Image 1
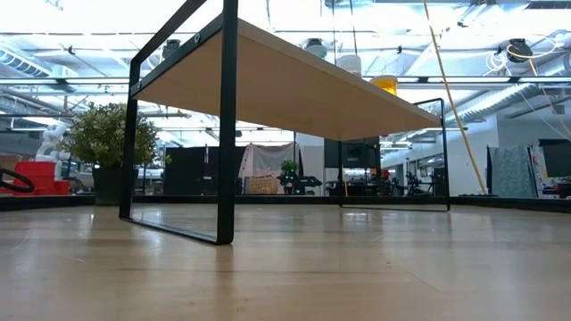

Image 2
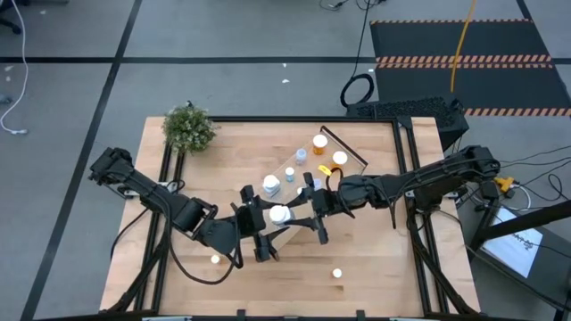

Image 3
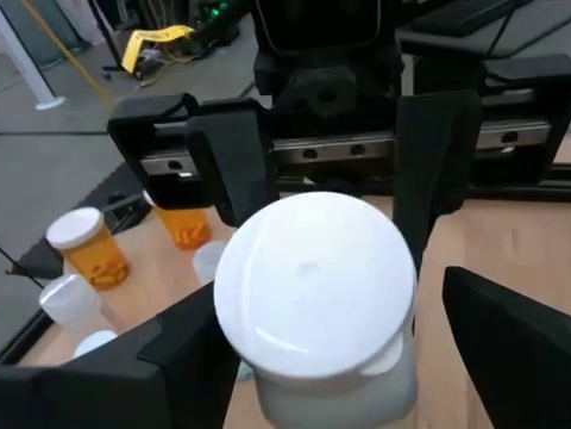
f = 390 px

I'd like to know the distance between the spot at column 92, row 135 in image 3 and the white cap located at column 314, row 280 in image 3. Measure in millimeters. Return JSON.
{"answer_mm": 3768}

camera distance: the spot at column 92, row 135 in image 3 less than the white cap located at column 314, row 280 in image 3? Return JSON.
{"answer": false}

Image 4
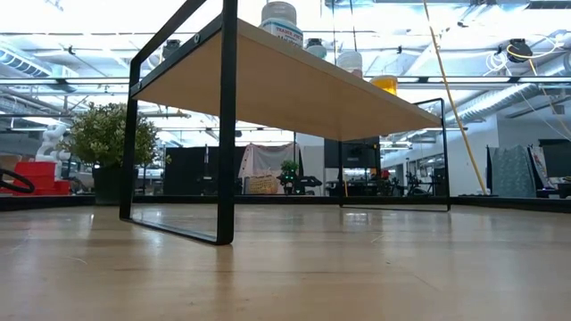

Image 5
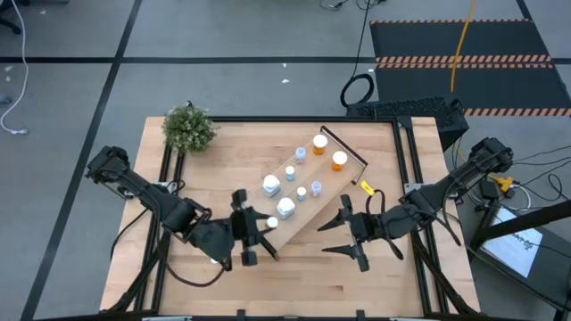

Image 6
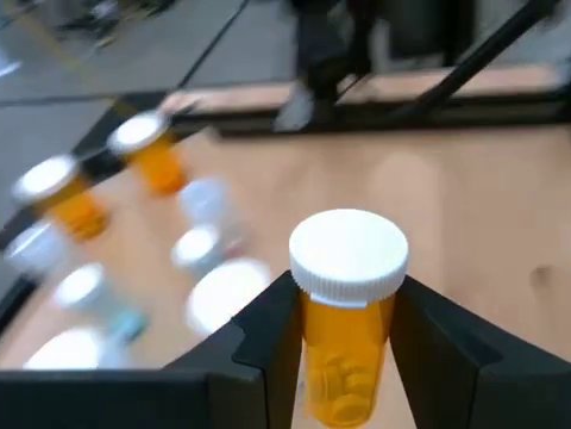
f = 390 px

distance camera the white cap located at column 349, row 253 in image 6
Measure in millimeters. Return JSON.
{"answer_mm": 85}

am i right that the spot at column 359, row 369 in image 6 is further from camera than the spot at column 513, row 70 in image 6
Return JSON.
{"answer": false}

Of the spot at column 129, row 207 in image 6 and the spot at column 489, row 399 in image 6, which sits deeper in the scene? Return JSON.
{"answer": "spot at column 129, row 207 in image 6"}

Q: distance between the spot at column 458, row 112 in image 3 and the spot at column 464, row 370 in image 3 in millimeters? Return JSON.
{"answer_mm": 340}

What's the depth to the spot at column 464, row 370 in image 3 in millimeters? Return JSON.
{"answer_mm": 379}

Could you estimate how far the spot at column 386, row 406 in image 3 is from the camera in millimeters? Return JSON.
{"answer_mm": 80}

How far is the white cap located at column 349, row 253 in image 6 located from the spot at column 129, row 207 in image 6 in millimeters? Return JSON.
{"answer_mm": 346}

